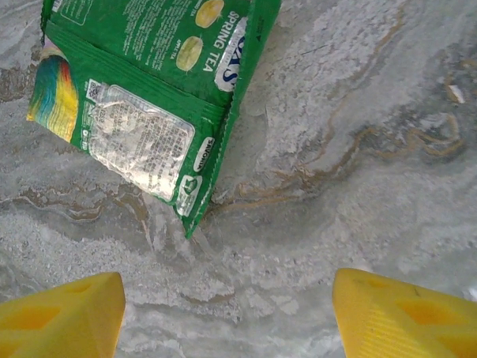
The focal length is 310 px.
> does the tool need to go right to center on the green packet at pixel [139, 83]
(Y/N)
N
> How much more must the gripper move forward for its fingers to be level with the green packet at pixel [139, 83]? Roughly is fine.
Roughly 10 cm ahead of the tips.
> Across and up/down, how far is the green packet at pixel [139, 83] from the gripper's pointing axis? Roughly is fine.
Go 5 cm to the left and 4 cm up.
